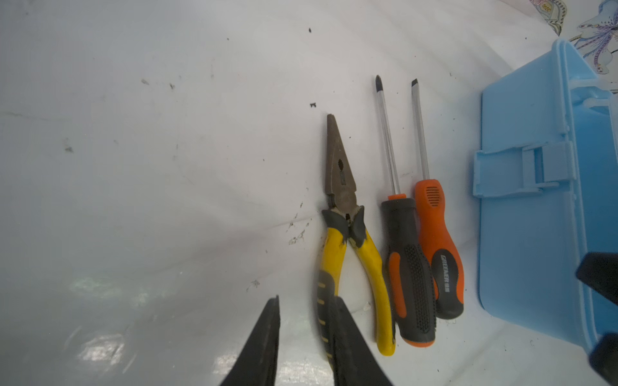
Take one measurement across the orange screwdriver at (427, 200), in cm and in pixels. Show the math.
True size ≈ 2.3 cm
Edges: (416, 203), (444, 196)
Size in pixels = √((444 − 416)² + (203 − 196)²) = 29 px
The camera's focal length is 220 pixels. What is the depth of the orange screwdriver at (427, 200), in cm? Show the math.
Depth = focal length × true size ÷ size in pixels = 220 × 2.3 ÷ 29 = 17.4 cm
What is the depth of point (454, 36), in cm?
26.8
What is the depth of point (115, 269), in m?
0.107
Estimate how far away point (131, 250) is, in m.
0.111
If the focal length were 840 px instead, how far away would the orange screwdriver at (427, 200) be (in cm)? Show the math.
Depth = focal length × true size ÷ size in pixels = 840 × 2.3 ÷ 29 = 66.6 cm
